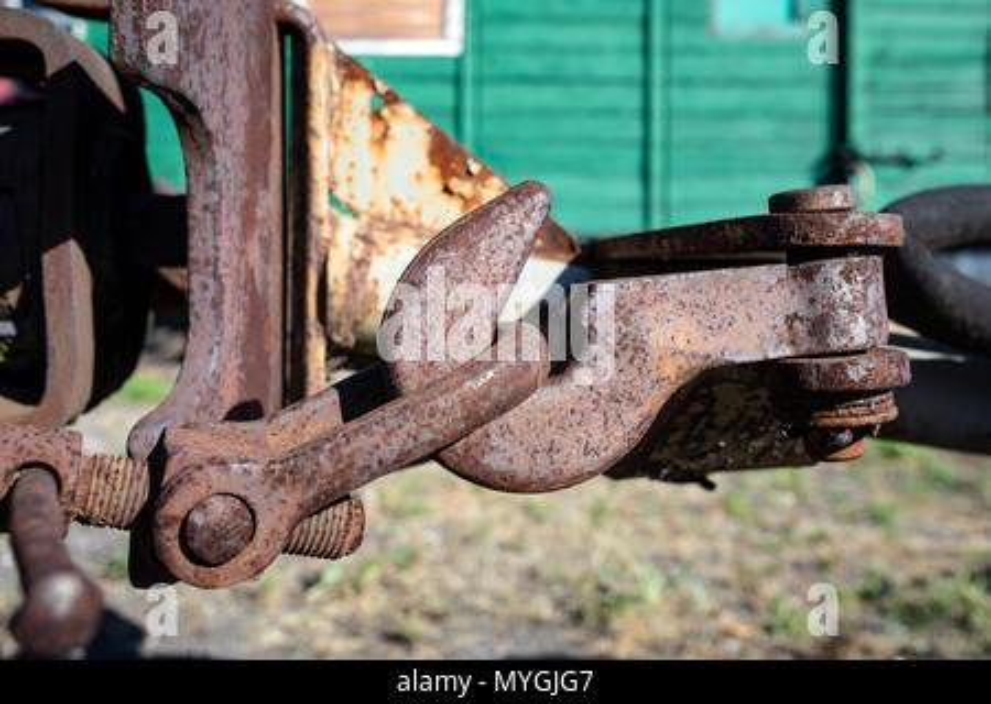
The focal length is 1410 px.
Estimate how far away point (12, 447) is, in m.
1.12
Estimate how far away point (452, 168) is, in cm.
146.1
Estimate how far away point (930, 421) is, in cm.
157.7
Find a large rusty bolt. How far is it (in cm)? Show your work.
Pixel: (208, 518)
Edges: (78, 491), (360, 544)
Size in pixels = sqrt((360 - 78)^2 + (544 - 491)^2) = 287 px
Real size: about 23.0 cm
Distance from the camera = focal length * real size / size in pixels = 1410 * 23.0 / 287 = 113.0 cm
